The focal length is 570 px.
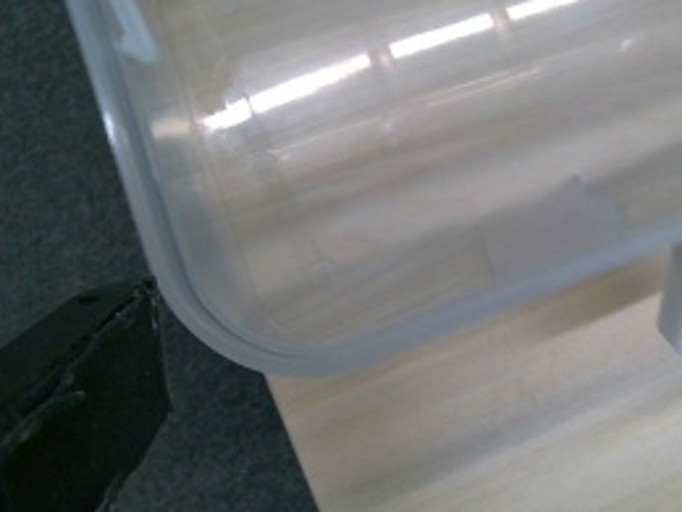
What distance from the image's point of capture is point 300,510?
808 millimetres

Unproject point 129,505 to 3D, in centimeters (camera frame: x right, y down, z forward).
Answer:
(-28.8, 34.3, 79.9)

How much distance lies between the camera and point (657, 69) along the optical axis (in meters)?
0.239

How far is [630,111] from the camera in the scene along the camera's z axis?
0.236 metres

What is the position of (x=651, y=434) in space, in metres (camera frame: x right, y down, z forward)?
(0.125, 0.072, 0.217)

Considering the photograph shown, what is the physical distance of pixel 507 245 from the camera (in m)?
0.228

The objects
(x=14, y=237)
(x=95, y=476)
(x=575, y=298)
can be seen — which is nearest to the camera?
(x=95, y=476)

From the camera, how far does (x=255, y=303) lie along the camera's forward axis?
0.737ft

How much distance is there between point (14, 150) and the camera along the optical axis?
86.6cm

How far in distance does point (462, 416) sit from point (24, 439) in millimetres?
180

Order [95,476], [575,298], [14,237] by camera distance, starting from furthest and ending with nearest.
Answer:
1. [14,237]
2. [575,298]
3. [95,476]

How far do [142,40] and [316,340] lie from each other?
0.460 feet

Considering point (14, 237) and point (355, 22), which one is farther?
point (14, 237)

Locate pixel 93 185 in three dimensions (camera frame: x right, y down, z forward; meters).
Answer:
(-0.357, -0.102, 0.861)

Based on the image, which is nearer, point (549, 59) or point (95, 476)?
point (95, 476)

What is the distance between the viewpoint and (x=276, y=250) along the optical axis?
22.7cm

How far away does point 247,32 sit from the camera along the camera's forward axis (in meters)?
0.240

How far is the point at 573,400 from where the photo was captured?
0.219 m

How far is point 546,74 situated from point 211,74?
0.141 m

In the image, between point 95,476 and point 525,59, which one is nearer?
point 95,476

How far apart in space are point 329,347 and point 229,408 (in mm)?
646

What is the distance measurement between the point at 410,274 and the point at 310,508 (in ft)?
2.247

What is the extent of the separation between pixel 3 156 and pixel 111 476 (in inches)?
36.30
